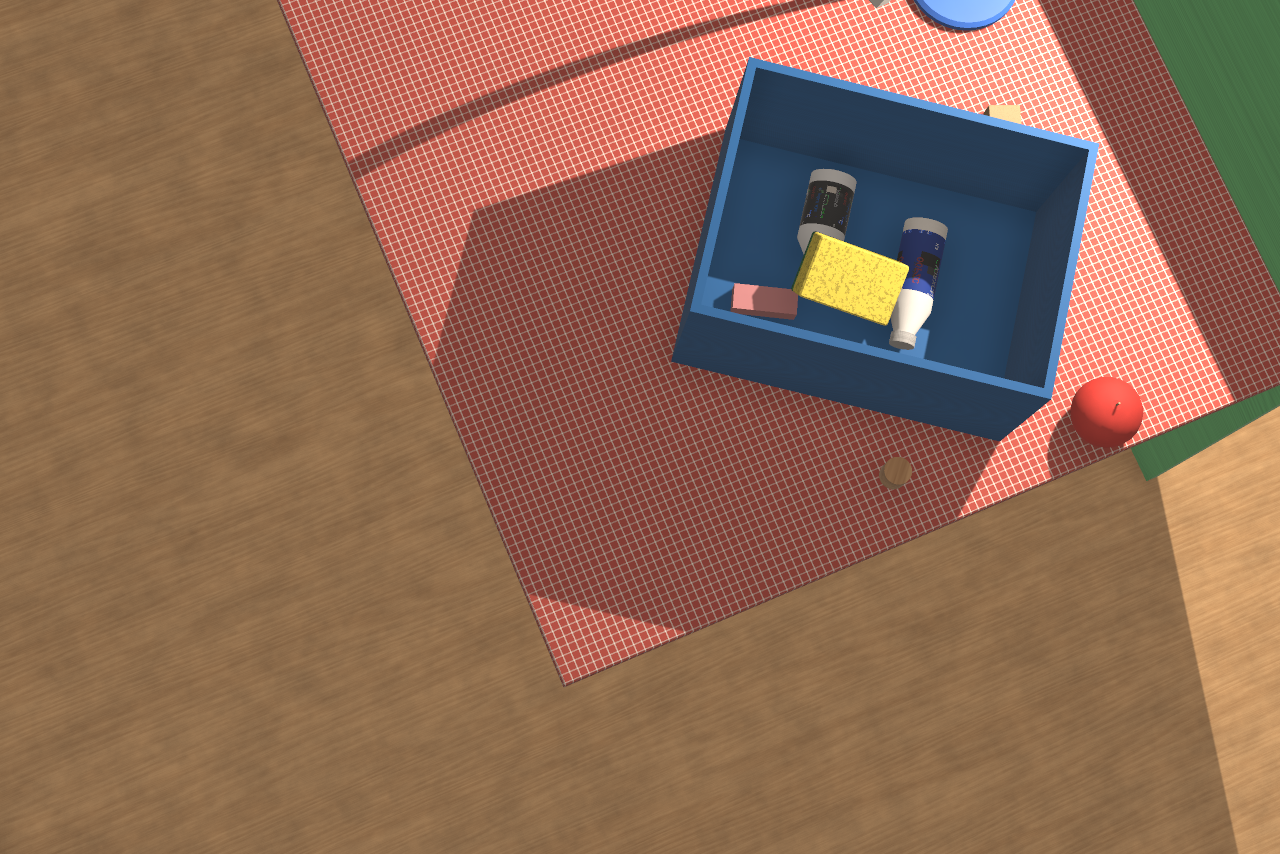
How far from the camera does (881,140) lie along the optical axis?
232.3 centimetres

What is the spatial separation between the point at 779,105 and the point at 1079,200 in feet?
1.170

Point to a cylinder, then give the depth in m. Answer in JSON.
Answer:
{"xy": [895, 473], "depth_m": 2.315}

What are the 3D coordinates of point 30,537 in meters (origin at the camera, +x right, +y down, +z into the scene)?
(-0.919, 0.167, 3.019)

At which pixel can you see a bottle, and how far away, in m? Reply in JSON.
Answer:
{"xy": [826, 205], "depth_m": 2.350}

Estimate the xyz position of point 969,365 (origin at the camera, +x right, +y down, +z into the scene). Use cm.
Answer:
(39.2, -7.3, 237.9)

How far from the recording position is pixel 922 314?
2343mm

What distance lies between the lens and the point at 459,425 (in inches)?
91.28

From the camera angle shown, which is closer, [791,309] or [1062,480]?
[791,309]

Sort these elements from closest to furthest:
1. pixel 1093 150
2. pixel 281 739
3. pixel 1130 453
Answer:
pixel 1093 150 < pixel 281 739 < pixel 1130 453

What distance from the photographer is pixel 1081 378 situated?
7.839 feet

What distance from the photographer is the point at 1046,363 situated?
7.119 feet

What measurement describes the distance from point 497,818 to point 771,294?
3.405 ft

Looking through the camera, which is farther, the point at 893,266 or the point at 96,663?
the point at 96,663

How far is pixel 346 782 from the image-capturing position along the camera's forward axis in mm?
2978

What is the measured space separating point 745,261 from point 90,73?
1330 millimetres

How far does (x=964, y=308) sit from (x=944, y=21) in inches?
14.28

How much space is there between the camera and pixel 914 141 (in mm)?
2304

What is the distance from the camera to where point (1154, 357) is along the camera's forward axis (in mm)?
2402
